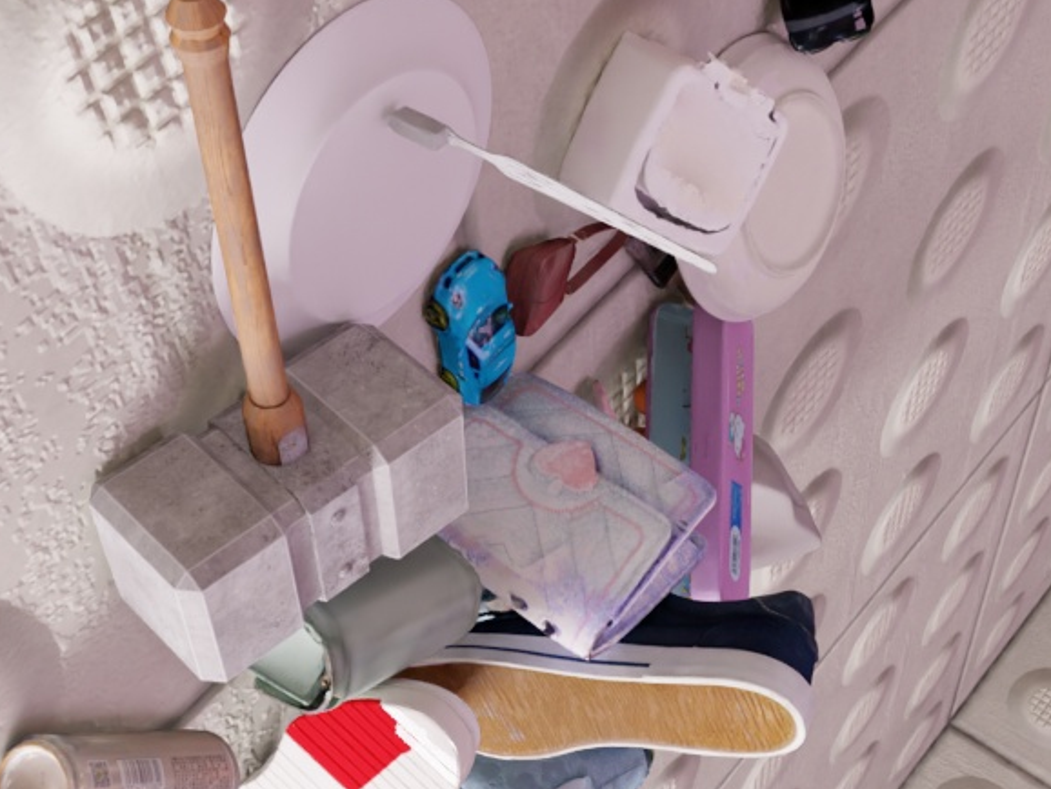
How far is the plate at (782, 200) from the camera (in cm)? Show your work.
Edges: (775, 35), (728, 321)
True span across the line of sight ≈ 18.4 cm
Span in pixels = √((775 - 728)² + (321 - 35)²) = 290 px
Focal length ≈ 1670 px
Distance from the camera = focal length × true span / span in pixels = 1670 × 18.4 / 290 = 106.0 cm
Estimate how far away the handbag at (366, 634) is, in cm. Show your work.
Edges: (261, 691), (473, 569)
True span across the line of sight ≈ 12.8 cm
Span in pixels = √((473 - 261)² + (691 - 569)²) = 245 px
Distance from the camera = focal length × true span / span in pixels = 1670 × 12.8 / 245 = 87.2 cm
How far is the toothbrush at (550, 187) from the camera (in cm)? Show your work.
Edges: (387, 111), (711, 272)
True span across the line of sight ≈ 15.4 cm
Span in pixels = √((711 - 387)² + (272 - 111)²) = 362 px
Distance from the camera = focal length × true span / span in pixels = 1670 × 15.4 / 362 = 71.0 cm
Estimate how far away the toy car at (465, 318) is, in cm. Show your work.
Edges: (455, 256), (490, 394)
True span across the line of sight ≈ 7.9 cm
Span in pixels = √((490 - 455)² + (394 - 256)²) = 142 px
Distance from the camera = focal length × true span / span in pixels = 1670 × 7.9 / 142 = 92.9 cm
